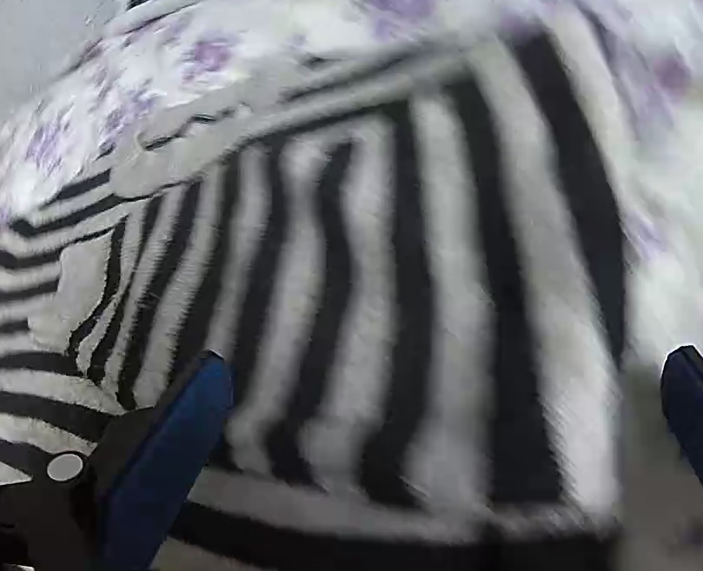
> Next, the distance between the sweater at pixel <376, 274> and the surface at <123, 381>. Tell me briefly.
Somewhere around 11.6 centimetres.
> Where along the depth axis is the sweater at pixel <376, 274>, counting from the camera? Tell me briefly.
Depth: 16.9 centimetres.
> Camera distance of the surface at <89, 69>? Tell me briefly.
Close to 50.6 centimetres.
> Which of these two is further from the camera: the surface at <185, 344>, the surface at <574, 390>? Tell me briefly.
The surface at <185, 344>, I'd say.
> If you measured straight from the surface at <185, 344> to the surface at <466, 104> with a ruler, what would you get? Tell me briefly.
13.9 centimetres or so.
